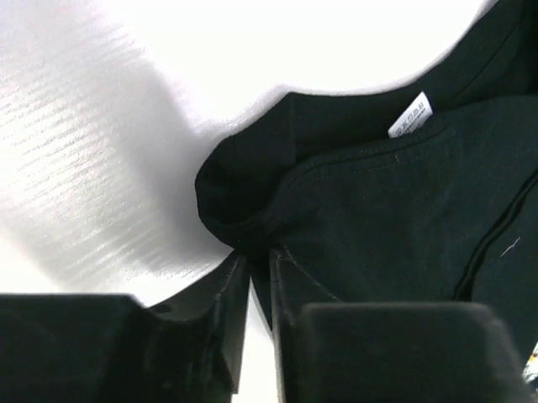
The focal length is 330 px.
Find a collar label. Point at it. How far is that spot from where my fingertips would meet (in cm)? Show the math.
Where the fingertips would meet: pixel (257, 247), depth ≈ 14.9 cm
Collar label: pixel (410, 115), depth ≈ 15.6 cm
Ahead = object depth - fingertip depth = 15.6 - 14.9 = 0.7 cm
Right of the fingertips ≈ 7.3 cm
Down from the fingertips ≈ -6.2 cm
Straight-line distance = sqrt(ahead^2 + right^2 + down^2) = sqrt(0.7^2 + 7.3^2 + (-6.2)^2) = 9.6 cm
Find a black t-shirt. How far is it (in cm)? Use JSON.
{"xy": [378, 218], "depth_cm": 16.3}
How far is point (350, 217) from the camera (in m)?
0.158
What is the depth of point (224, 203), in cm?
13.9
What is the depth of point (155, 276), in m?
0.143
